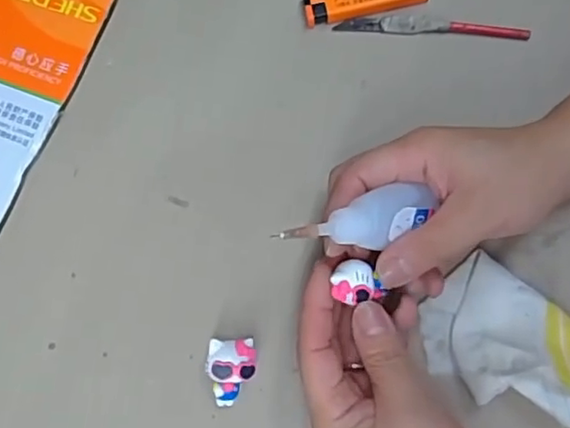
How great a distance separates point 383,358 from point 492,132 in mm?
123

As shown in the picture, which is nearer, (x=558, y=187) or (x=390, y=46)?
(x=558, y=187)

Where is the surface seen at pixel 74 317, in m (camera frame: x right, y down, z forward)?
(-0.124, 0.059, 0.361)

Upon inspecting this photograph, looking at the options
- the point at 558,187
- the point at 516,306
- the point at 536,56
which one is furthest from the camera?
the point at 536,56

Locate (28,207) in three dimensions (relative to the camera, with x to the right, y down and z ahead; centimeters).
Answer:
(-15.9, -0.5, 36.9)

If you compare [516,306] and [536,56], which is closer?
[516,306]

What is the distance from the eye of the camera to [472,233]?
0.29m

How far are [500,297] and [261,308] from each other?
131 mm

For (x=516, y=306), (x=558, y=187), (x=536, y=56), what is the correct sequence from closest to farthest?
(x=558, y=187) → (x=516, y=306) → (x=536, y=56)

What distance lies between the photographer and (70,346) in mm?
359

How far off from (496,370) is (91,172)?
0.848ft

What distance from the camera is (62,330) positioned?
0.36m

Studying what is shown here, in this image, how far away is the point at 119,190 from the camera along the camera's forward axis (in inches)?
14.71

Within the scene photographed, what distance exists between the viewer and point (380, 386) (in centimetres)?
28.2

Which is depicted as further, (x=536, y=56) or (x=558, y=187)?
(x=536, y=56)

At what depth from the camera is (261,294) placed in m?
0.35

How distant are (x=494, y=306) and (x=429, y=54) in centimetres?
16.0

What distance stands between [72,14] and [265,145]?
15.8 centimetres

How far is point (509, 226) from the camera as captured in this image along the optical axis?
0.948 ft

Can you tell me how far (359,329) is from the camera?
11.92 inches

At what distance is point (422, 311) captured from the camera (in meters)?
0.35

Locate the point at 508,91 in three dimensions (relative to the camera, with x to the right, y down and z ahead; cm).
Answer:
(14.0, -7.8, 37.5)

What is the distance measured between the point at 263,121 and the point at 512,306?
0.593 feet
